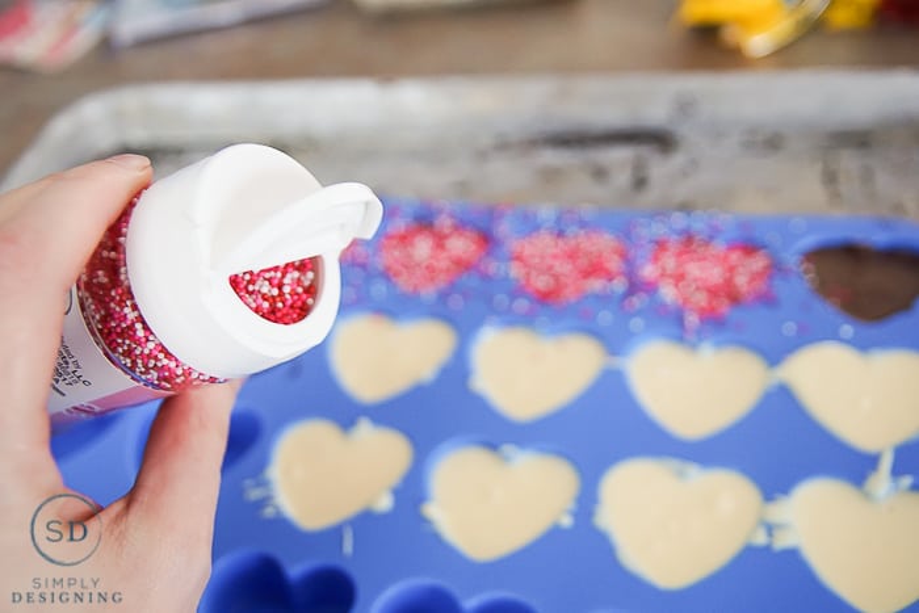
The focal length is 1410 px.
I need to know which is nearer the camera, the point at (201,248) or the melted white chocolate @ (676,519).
point at (201,248)

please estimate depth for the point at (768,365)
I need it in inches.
20.0

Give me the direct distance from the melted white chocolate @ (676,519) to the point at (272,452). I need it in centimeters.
14.4

